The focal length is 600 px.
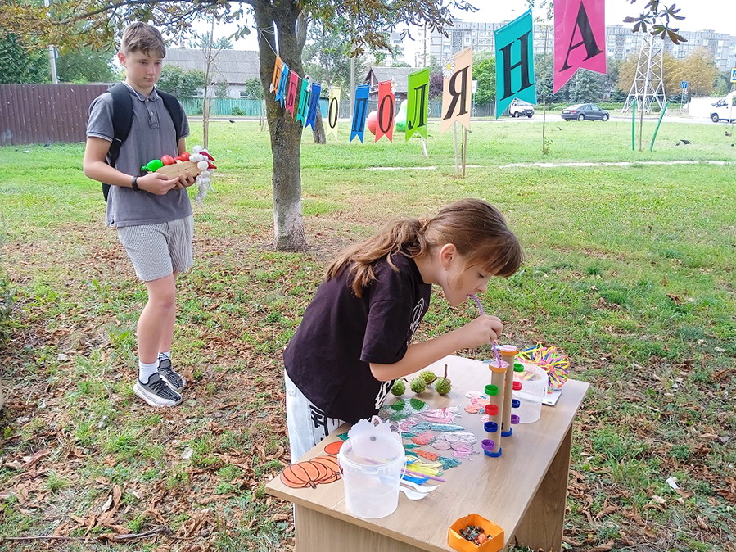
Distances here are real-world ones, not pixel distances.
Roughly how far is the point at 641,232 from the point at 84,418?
5836mm

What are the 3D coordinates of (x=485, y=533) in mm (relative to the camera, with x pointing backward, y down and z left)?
(-1234, 526, -239)

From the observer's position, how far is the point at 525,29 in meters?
3.40

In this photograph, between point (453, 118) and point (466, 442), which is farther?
point (453, 118)

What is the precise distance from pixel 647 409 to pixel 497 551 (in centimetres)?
227

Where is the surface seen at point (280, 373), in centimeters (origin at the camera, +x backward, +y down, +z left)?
(-351, 57, 51)

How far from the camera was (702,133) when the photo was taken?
68.9 ft

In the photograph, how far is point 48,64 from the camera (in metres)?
22.4

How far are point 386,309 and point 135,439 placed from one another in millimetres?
1872

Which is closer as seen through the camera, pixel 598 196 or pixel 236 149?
pixel 598 196

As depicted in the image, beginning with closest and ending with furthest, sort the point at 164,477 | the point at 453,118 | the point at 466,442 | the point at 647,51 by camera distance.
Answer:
1. the point at 466,442
2. the point at 164,477
3. the point at 453,118
4. the point at 647,51

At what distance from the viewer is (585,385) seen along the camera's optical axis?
205 centimetres

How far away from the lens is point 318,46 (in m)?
32.7

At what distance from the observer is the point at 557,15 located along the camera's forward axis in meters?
3.04

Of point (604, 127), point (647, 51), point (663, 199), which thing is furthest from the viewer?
point (604, 127)

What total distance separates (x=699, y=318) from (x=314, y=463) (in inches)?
144

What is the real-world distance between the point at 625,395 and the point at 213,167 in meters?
2.50

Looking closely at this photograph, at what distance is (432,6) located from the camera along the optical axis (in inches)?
204

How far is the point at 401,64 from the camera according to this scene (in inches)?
1774

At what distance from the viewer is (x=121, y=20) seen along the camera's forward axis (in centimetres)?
536

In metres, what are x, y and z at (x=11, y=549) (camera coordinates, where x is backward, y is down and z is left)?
(-2.16, 0.97, 1.27)

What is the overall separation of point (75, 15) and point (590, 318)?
4657 millimetres

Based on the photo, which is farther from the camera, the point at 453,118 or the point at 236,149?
the point at 236,149
